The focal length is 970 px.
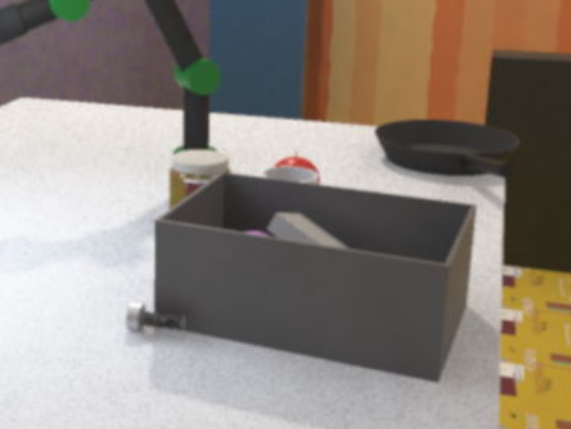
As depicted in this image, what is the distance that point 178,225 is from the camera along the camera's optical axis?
39.78 inches

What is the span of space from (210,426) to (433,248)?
0.389 m

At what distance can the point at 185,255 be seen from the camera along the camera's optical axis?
3.340ft

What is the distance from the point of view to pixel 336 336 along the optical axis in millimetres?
994

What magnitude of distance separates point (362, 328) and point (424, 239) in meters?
0.199

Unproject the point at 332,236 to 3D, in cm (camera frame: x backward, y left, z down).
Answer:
(-117.6, -5.5, 2.6)

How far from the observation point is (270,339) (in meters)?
1.017

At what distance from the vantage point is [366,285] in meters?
0.968

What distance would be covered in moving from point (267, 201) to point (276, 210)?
0.051ft

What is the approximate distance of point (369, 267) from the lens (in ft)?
3.153

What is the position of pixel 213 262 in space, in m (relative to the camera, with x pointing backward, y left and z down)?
(-1.011, 0.074, 0.050)

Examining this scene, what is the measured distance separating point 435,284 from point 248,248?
184mm

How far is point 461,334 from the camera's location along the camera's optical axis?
108.1cm

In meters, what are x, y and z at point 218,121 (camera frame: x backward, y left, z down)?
(-1.960, 0.134, -0.186)

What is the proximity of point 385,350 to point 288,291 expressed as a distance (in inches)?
4.25

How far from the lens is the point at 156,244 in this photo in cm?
102.5

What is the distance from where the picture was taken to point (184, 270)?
3.359 feet
